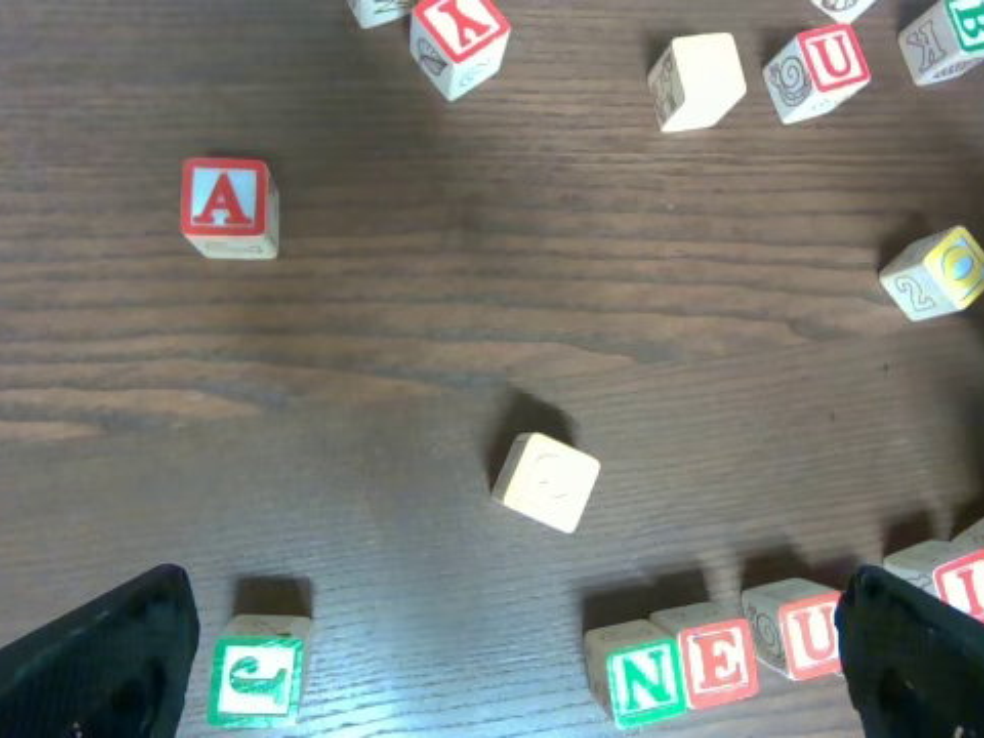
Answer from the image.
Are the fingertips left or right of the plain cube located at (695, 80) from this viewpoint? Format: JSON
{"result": "left"}
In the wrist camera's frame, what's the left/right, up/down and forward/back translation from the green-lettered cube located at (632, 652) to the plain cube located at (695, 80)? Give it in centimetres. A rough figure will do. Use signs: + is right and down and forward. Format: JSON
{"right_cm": 3, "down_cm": -23, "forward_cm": 4}
